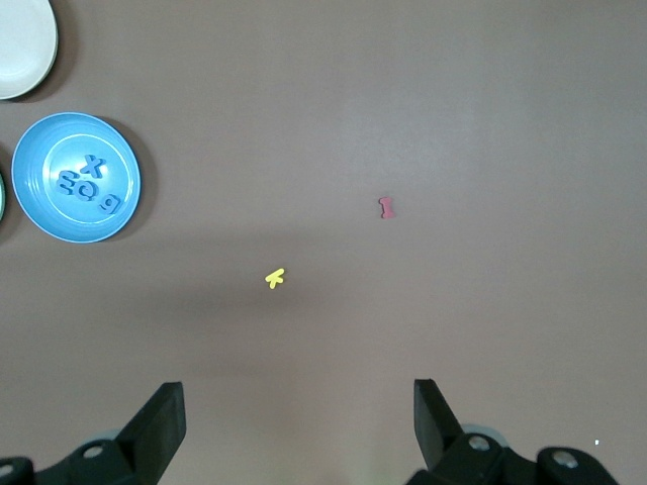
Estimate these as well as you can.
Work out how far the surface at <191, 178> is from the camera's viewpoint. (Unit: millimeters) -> The camera is 612 mm from the surface at <191, 178>.
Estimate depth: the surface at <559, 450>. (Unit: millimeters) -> Estimated at 100 mm.
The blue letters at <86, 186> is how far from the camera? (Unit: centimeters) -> I'd estimate 61.1 cm.
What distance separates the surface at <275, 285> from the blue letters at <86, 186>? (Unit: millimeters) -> Best guess: 336 mm.
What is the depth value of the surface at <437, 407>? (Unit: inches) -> 4.9 in, roughly.
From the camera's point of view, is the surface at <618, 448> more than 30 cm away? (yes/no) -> yes
